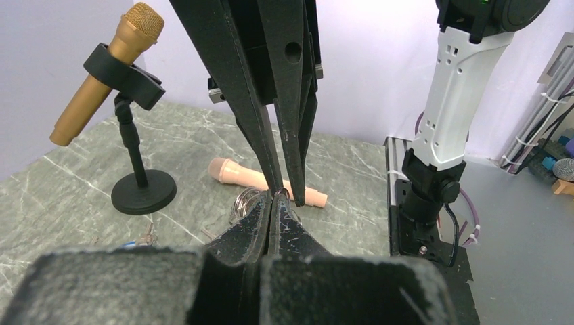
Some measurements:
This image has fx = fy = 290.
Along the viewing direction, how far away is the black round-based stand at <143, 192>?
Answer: 522 mm
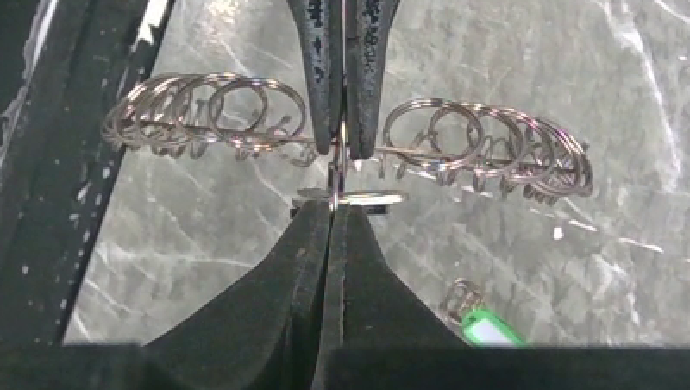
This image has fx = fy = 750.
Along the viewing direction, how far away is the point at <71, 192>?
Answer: 445 mm
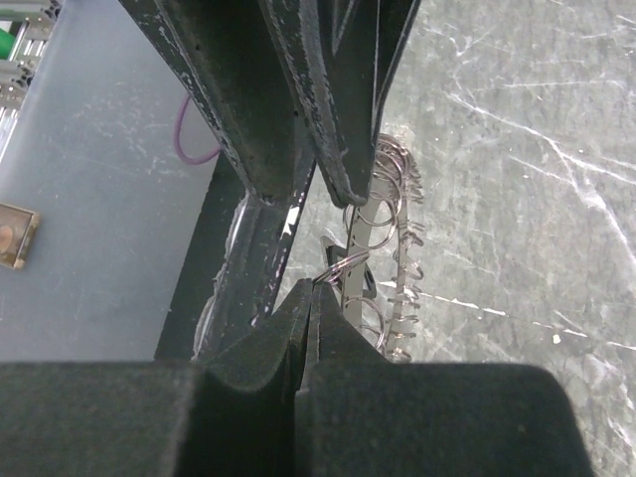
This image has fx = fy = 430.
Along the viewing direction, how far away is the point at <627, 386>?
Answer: 322 mm
